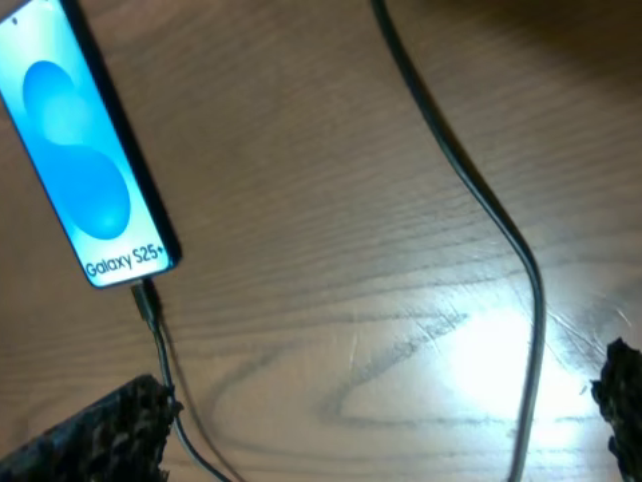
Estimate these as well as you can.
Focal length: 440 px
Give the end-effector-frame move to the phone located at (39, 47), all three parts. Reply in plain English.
17.3cm to the left, 6.9cm up and 17.4cm forward in the gripper frame.
